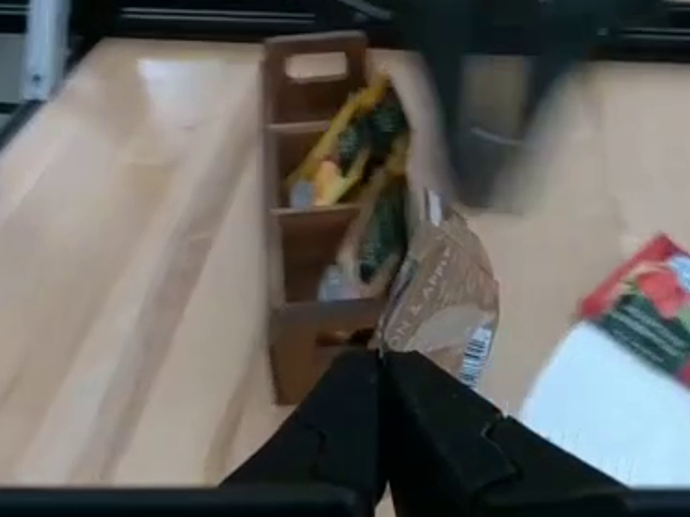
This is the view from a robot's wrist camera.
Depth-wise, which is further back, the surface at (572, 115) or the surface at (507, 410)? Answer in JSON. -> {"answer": "surface at (572, 115)"}
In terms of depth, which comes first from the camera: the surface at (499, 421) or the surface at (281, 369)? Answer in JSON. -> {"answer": "surface at (499, 421)"}
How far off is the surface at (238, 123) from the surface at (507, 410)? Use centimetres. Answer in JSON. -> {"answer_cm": 28.9}
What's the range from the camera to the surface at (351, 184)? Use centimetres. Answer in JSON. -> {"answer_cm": 30.9}
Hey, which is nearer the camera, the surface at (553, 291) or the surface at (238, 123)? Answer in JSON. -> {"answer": "surface at (553, 291)"}
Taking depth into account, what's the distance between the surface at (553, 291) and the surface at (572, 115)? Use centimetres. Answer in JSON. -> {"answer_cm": 17.8}
